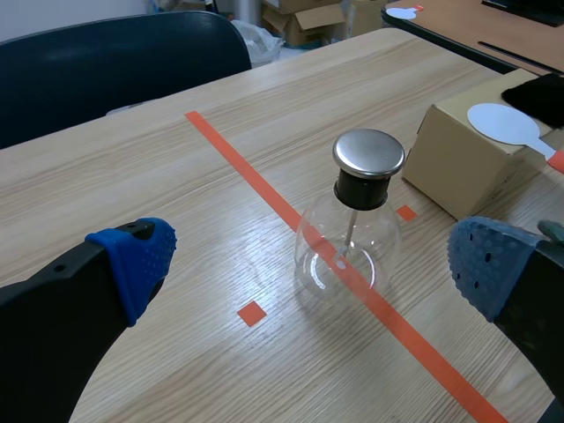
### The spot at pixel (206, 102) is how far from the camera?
53.4 cm

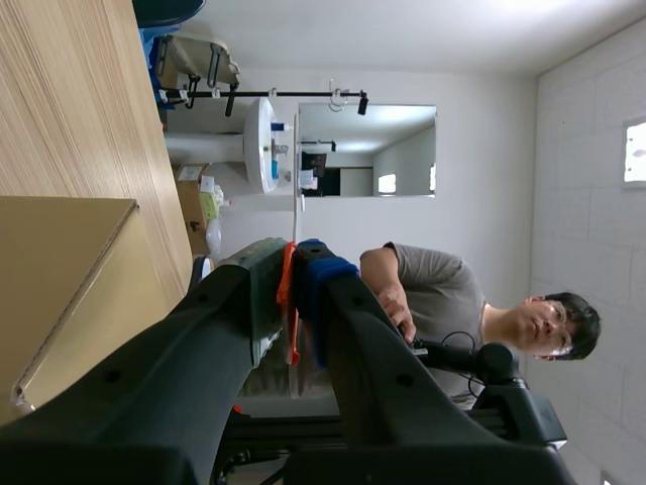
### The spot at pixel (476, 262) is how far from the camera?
261.0 cm

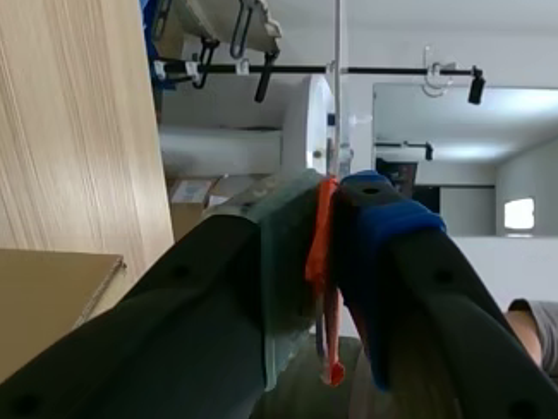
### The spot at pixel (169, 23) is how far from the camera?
214.9 cm

